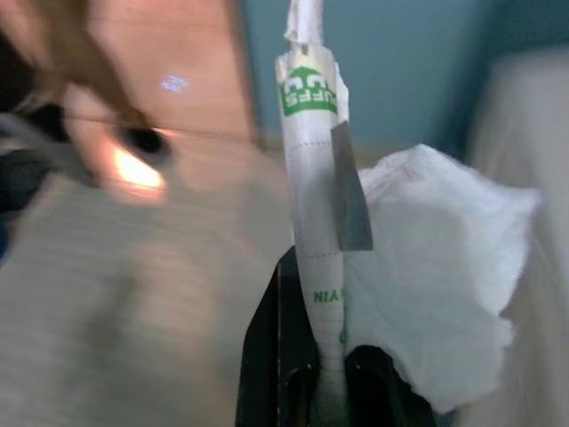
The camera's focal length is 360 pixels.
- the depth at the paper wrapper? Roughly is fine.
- about 3 inches
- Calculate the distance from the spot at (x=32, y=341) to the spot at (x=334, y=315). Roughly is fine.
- about 40 inches
